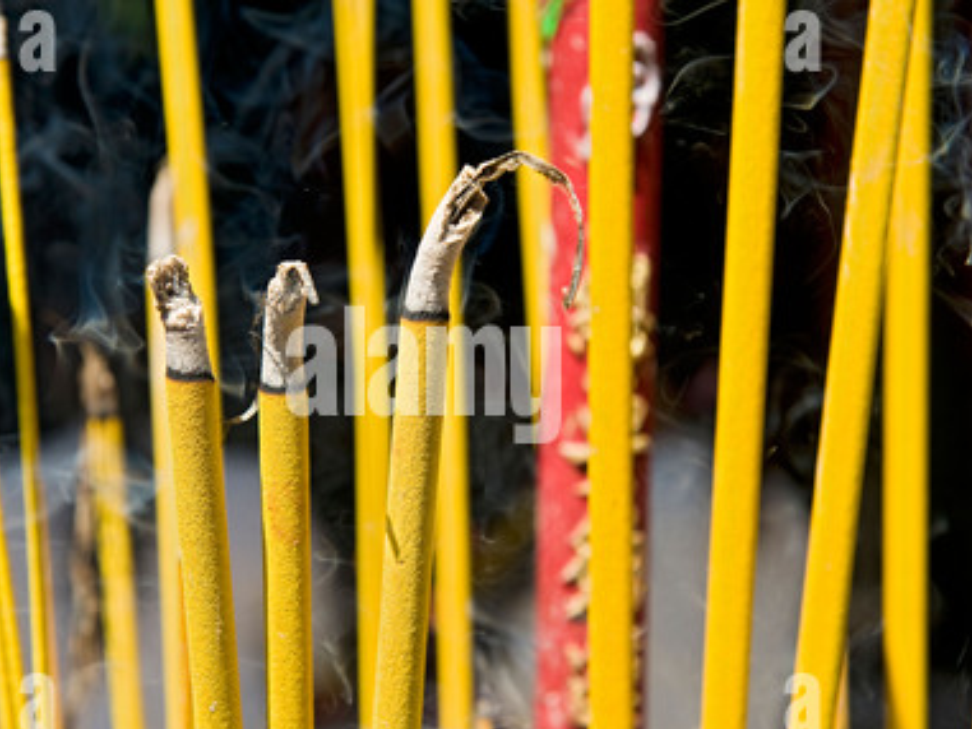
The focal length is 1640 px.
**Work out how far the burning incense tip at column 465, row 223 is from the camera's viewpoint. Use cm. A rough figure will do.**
~25 centimeters.

